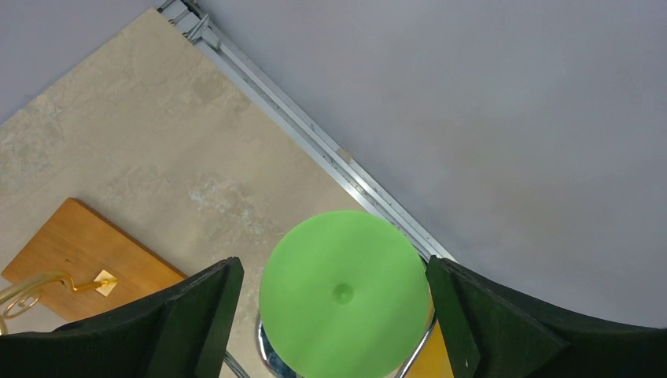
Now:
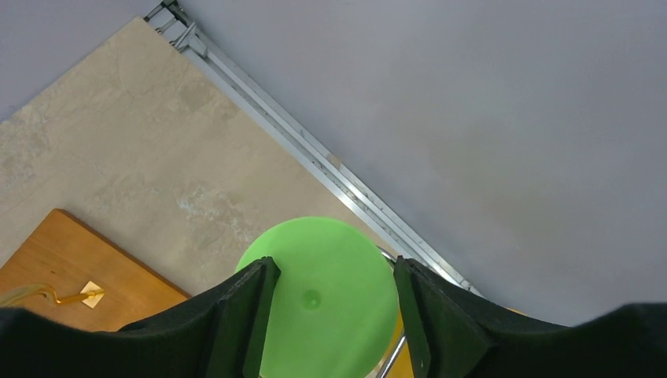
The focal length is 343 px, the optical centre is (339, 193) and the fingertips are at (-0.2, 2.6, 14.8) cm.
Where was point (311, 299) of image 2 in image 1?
[340, 293]
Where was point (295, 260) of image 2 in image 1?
[324, 254]
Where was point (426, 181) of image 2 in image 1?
[437, 177]
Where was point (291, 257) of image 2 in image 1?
[321, 250]
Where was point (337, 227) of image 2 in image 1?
[367, 223]
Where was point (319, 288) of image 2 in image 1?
[350, 282]
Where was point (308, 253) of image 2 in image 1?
[338, 247]
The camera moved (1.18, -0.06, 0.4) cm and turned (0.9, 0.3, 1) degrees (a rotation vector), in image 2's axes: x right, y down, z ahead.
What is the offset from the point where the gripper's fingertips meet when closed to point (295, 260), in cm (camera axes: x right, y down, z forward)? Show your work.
Same point in image 1: (324, 254)
Lens distortion: small
Without the rotation = (324, 254) rotated by (-0.9, -0.3, -1) degrees = (323, 260)
Shift in x = 323 − 295 = 28 px
Pixels from centre = 323 − 339 = -16 px
Depth = (focal length × move right − pixels from centre × move ahead) ÷ shift = (343 × 1.18 − (-16) × 0.4) ÷ 28 = (404.74 − (-6.4)) ÷ 28 = 411.14 ÷ 28 = 14.7 cm
Right of the camera = (x − centre x) × depth ÷ focal length = (295 − 339) × 14.7 ÷ 343 = -1.9 cm
Down from the camera = (y − centre y) × depth ÷ focal length = (260 − 193) × 14.7 ÷ 343 = 2.9 cm
From the fingertips = (right, down, depth) − fingertips = (-1.9, 2.9, 14.7) − (-0.2, 2.6, 14.8) = (-1.7, 0.3, -0.1) cm
If I closed now, would that point be between the fingertips? yes
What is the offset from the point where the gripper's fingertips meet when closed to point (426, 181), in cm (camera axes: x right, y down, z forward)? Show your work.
Same point in image 1: (437, 177)
Lens distortion: small
Without the rotation = (437, 177) rotated by (-0.9, -0.3, -1) degrees = (435, 181)
Shift in x = 435 − 426 = 9 px, too small to triangulate
Depth ≈ 39.2 cm
Right of the camera = (x − centre x) × depth ÷ focal length = (426 − 339) × 39.2 ÷ 343 = 9.9 cm
Down from the camera = (y − centre y) × depth ÷ focal length = (181 − 193) × 39.2 ÷ 343 = -1.4 cm
From the fingertips = (right, down, depth) − fingertips = (9.9, -1.4, 39.2) − (-0.2, 2.6, 14.8) = (10.1, -4.0, 24.4) cm
If I closed now, would that point be between the fingertips? no
